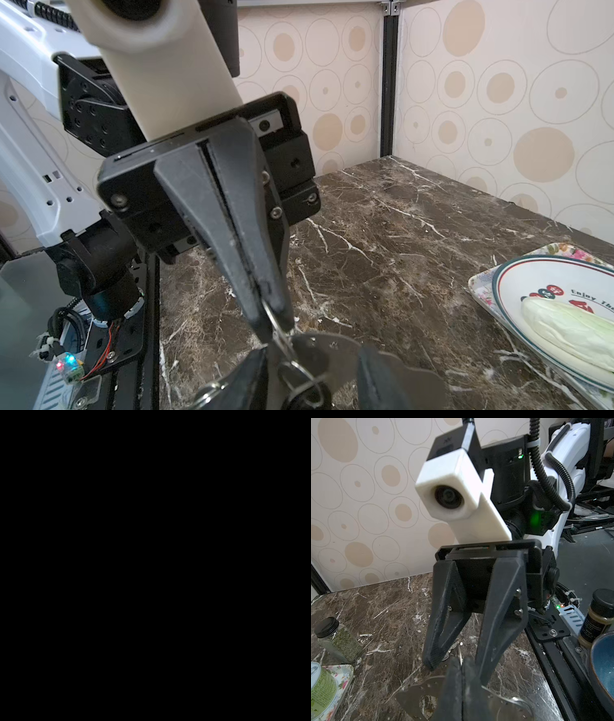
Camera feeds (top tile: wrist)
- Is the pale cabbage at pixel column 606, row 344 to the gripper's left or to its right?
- Pretty sure it's right.
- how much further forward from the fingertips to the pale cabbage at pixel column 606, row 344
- About 13 cm, forward only.
